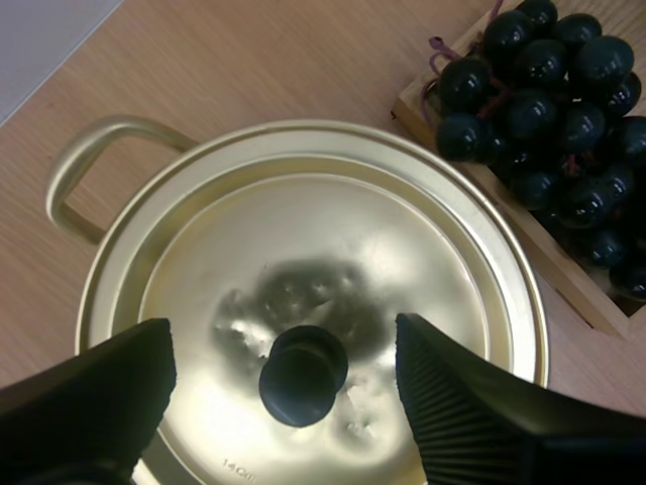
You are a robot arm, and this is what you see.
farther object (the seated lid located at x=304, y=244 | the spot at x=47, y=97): the spot at x=47, y=97
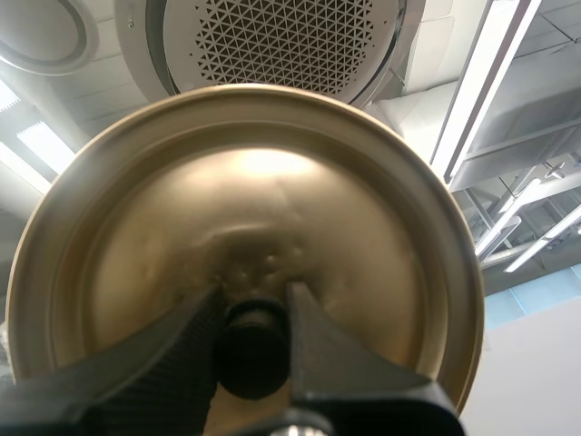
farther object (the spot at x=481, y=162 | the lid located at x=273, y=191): the spot at x=481, y=162
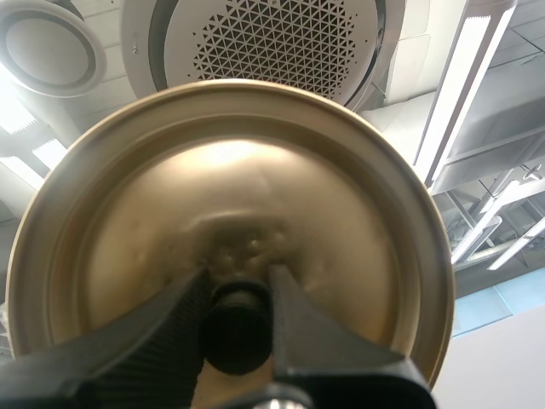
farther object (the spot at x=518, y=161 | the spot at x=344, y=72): the spot at x=518, y=161
